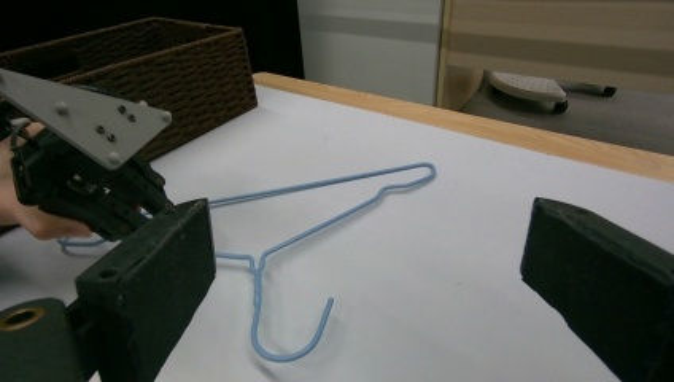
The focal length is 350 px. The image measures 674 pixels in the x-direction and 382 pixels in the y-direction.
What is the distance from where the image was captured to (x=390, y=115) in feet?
1.762

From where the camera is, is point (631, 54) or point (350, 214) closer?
point (350, 214)

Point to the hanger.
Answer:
(318, 228)

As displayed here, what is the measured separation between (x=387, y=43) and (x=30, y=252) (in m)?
1.441

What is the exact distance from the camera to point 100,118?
20.4 centimetres

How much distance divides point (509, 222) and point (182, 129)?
1.354ft

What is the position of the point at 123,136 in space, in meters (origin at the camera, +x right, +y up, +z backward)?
(-0.132, 0.034, -0.213)

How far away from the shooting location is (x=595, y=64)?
3.727 feet

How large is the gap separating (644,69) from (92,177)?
1448 mm

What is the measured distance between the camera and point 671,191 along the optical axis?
0.321m

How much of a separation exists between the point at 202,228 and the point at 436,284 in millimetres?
219

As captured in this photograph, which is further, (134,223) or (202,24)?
(202,24)

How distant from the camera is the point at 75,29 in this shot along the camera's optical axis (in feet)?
3.321

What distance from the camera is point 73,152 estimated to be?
225 mm

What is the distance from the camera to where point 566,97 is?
175.1 centimetres

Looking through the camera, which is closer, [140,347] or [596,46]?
[140,347]

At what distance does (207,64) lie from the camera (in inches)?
18.54

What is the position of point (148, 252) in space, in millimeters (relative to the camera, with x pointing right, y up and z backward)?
(-36, -12, -66)
